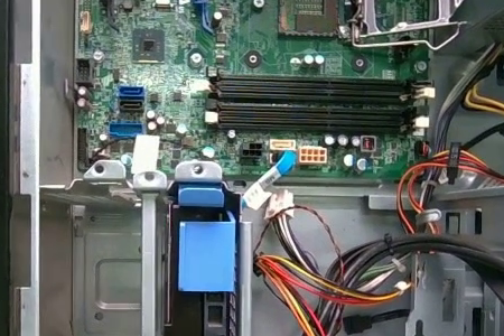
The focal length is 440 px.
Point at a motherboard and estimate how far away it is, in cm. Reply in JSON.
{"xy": [225, 59], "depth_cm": 30.3}
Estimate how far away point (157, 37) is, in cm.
30.0
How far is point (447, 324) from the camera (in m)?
0.272
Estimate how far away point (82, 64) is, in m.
0.293
